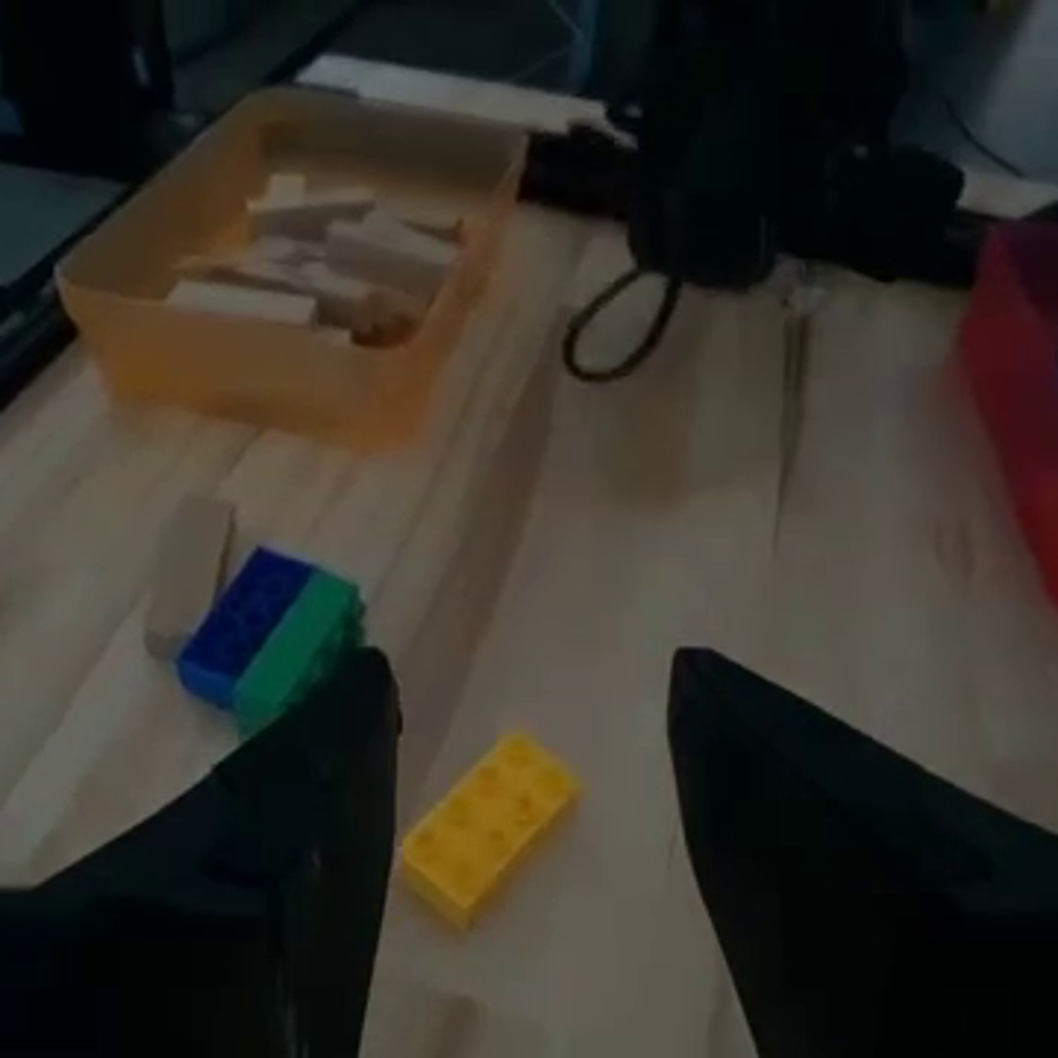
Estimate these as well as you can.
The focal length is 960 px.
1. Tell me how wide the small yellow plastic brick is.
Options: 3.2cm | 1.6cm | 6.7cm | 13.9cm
3.2cm
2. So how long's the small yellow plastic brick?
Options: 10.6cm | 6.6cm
6.6cm
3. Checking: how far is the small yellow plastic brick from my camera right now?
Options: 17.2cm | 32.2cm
32.2cm
